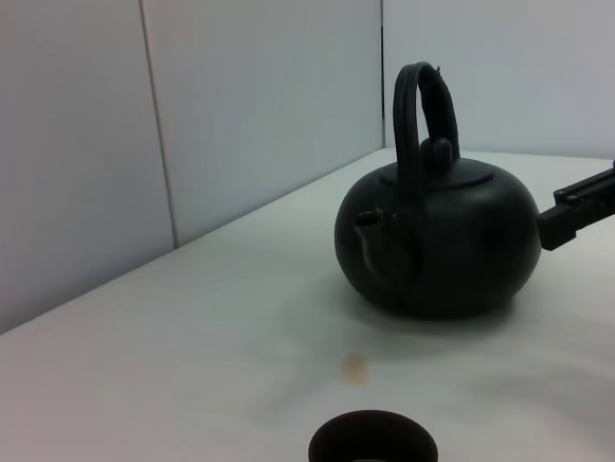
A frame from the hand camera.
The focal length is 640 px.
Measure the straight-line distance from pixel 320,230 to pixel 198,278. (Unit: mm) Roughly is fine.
133mm
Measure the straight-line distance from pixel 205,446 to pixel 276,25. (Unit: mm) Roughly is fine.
457mm
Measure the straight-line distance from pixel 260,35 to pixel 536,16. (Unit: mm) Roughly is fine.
321mm
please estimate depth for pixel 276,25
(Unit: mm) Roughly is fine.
647mm
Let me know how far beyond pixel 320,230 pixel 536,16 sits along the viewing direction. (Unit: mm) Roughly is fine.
145mm
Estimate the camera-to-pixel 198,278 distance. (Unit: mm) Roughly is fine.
504mm
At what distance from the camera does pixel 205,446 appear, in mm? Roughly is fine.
311mm
